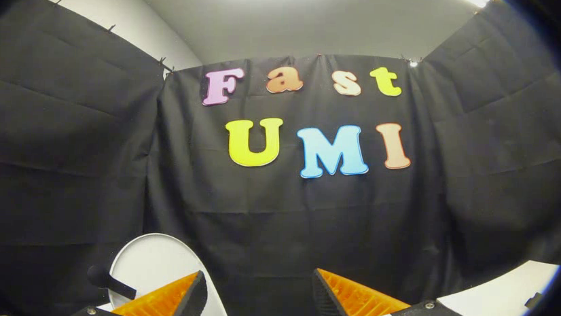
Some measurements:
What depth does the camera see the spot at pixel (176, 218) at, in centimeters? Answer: Somewhere near 107.5 centimeters.
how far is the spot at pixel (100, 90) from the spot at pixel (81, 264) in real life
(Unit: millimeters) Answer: I get 1015 millimeters.
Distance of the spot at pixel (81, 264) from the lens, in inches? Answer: 23.3 inches or so.
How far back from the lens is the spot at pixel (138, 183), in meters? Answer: 1.048 meters, roughly.
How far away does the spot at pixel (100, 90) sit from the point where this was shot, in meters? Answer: Roughly 0.843 meters.
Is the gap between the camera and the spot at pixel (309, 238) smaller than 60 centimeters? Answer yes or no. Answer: no
